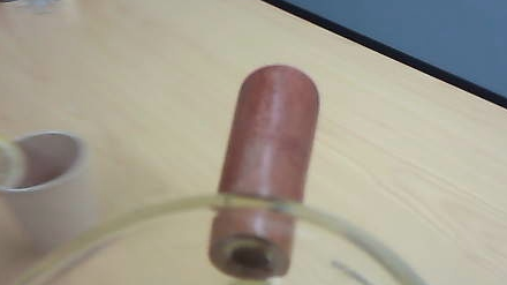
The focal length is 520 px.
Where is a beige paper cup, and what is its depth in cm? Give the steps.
Location: (52, 203)
Opposite edges: (25, 136), (74, 235)
Apparent span = √((74 − 25)² + (235 − 136)²) = 110 px
Actual span ≈ 9.1 cm
Distance = focal length × actual span ÷ apparent span = 520 × 9.1 ÷ 110 = 43.0 cm
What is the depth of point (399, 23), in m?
2.12
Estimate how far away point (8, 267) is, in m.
0.45
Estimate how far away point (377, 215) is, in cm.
49.5
